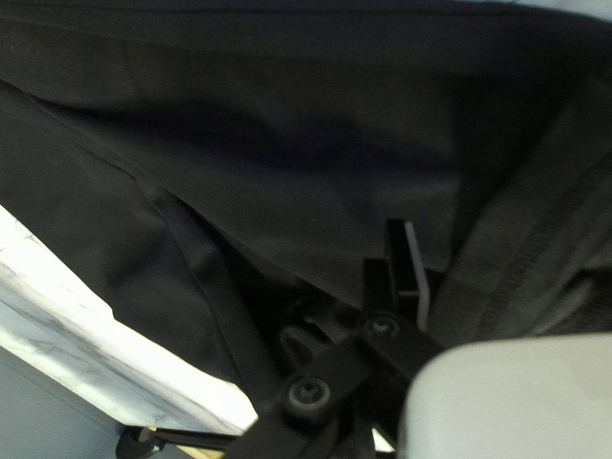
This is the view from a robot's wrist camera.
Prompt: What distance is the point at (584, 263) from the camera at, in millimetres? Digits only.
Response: 150

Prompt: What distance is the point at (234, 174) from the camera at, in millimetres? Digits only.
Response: 194

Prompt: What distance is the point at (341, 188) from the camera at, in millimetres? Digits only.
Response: 182

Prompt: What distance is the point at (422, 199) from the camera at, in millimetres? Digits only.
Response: 169

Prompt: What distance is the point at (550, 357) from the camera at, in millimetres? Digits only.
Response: 70

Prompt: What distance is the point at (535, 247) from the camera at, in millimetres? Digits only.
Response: 148

